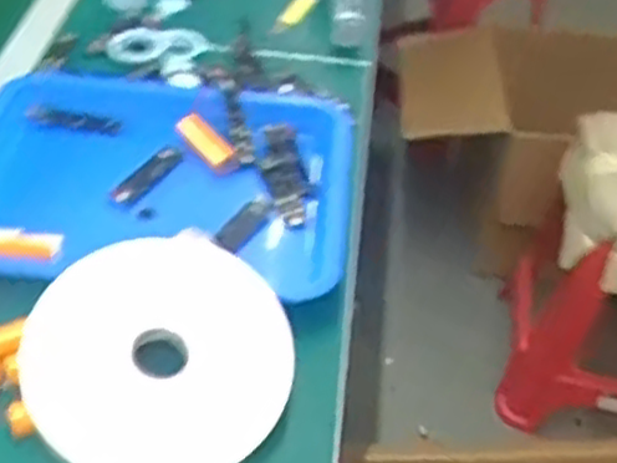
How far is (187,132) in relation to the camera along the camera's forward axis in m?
0.823

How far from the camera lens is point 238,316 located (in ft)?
2.051

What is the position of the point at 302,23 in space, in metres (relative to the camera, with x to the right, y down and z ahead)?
(-0.007, -0.240, 1.032)

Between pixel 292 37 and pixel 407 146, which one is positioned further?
pixel 407 146

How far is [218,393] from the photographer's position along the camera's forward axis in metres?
0.603

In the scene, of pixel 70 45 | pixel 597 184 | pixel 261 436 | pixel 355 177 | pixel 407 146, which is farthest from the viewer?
pixel 407 146

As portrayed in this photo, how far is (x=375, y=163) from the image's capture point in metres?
1.895

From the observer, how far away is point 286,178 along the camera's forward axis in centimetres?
80.1

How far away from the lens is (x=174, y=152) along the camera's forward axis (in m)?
0.820

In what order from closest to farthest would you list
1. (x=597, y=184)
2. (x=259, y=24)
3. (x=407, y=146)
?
1. (x=259, y=24)
2. (x=597, y=184)
3. (x=407, y=146)

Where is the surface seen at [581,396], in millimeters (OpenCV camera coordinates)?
(455, 275, 1487)

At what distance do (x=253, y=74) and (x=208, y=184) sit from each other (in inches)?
7.85

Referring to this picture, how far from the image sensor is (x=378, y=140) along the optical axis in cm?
186.9

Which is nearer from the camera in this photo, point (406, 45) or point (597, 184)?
point (597, 184)

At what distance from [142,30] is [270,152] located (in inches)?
10.57

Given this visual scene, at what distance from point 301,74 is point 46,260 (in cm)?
38.7

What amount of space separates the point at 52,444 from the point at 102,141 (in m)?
0.355

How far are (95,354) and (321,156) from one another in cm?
30.4

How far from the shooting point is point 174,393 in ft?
1.965

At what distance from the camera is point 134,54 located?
38.22 inches

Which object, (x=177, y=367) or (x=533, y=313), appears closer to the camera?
(x=177, y=367)

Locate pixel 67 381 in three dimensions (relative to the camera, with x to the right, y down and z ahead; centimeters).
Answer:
(-16.0, 9.9, 58.0)

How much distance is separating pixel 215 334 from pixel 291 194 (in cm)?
20.4
